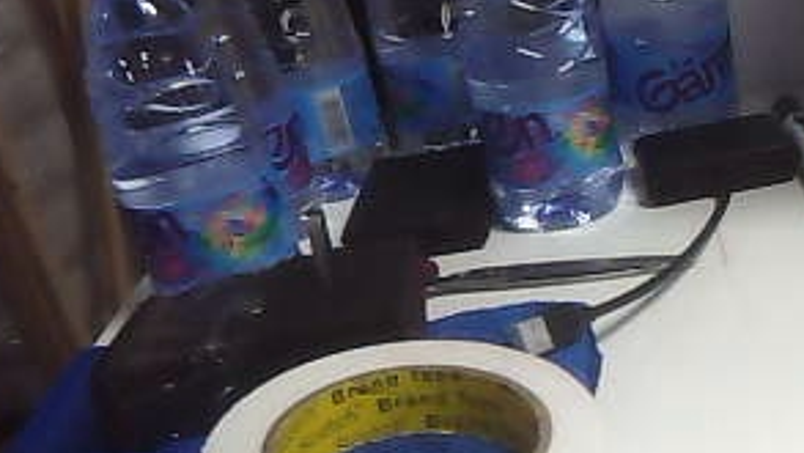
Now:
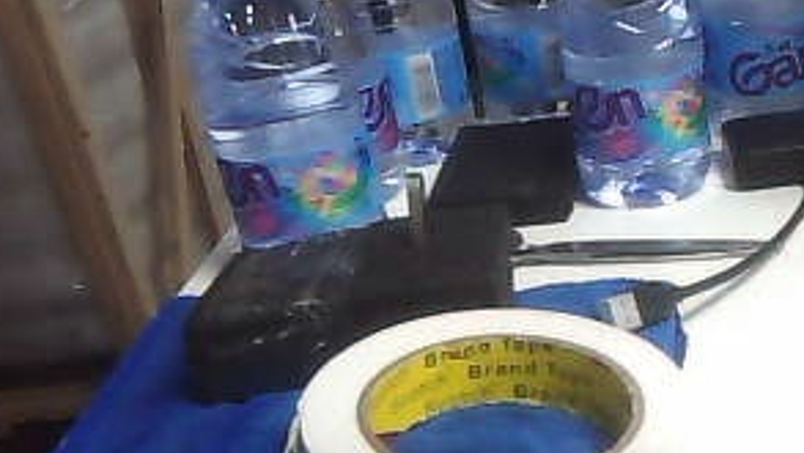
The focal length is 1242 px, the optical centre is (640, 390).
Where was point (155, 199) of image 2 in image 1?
[89, 244]
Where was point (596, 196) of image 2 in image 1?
[512, 220]
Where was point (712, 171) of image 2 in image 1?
[625, 189]
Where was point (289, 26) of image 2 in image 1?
[186, 70]
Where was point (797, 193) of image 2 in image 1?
[708, 206]
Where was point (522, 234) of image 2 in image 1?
[438, 264]
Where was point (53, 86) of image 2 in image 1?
out of view
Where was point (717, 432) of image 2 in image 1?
[632, 449]
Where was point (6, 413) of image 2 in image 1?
out of view
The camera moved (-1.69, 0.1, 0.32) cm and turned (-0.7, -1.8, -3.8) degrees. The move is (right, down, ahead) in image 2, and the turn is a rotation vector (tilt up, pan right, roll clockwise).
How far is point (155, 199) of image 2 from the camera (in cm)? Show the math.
Match in image 1: (89, 244)
Lens distortion: small
Without the rotation = (89, 244) rotated by (0.7, 1.8, 3.8) degrees = (145, 196)
Parallax in x = 145 − 155 = -10 px
Pixels from centre = 145 − 640 = -495 px
Depth = (focal length × move right − pixels from centre × move ahead) ÷ parallax = (1242 × (-1.69) − (-495) × 0.32) ÷ (-10) = (-2098.98 − (-158.4)) ÷ (-10) = -1940.58 ÷ (-10) = 194.1 cm
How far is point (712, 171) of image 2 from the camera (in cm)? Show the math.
Match in image 1: (625, 189)
Lens distortion: small
Without the rotation = (625, 189) rotated by (0.7, 1.8, 3.8) degrees = (678, 174)
Parallax in x = 678 − 712 = -34 px
Pixels from centre = 678 − 640 = 38 px
Depth = (focal length × move right − pixels from centre × move ahead) ÷ parallax = (1242 × (-1.69) − 38 × 0.32) ÷ (-34) = (-2098.98 − 12.16) ÷ (-34) = -2111.14 ÷ (-34) = 62.1 cm
